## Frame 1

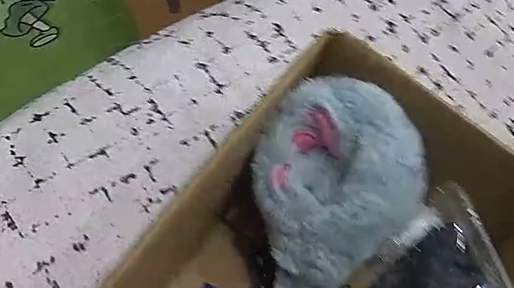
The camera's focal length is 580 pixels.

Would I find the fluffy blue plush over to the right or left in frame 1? right
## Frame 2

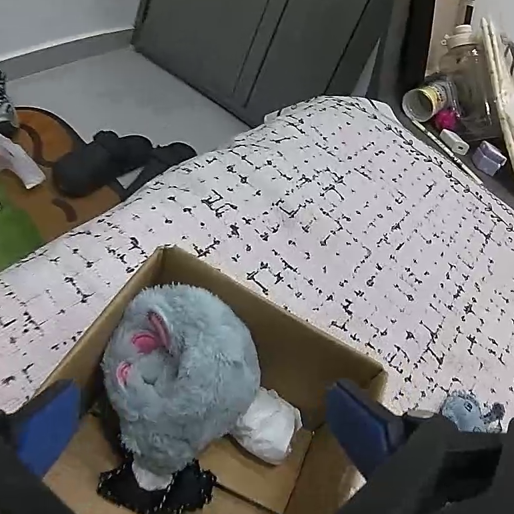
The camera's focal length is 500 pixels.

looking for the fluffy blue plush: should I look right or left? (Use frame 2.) left
